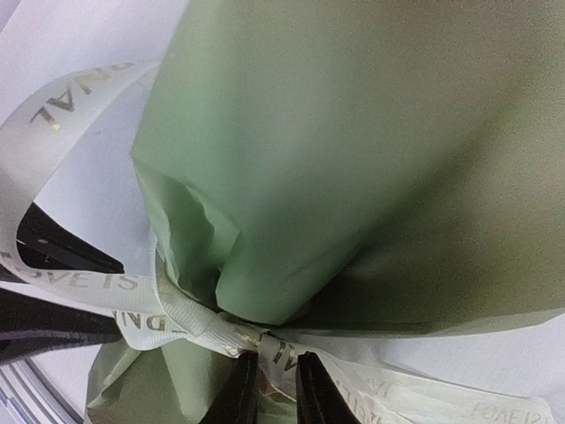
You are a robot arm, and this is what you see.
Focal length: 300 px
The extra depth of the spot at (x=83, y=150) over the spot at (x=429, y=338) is 6 centimeters.
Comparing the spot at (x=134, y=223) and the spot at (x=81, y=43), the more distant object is the spot at (x=81, y=43).
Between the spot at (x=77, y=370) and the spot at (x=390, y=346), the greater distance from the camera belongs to the spot at (x=77, y=370).
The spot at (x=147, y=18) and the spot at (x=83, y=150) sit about 11 centimeters from each other.
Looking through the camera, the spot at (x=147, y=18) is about 18 centimeters away.
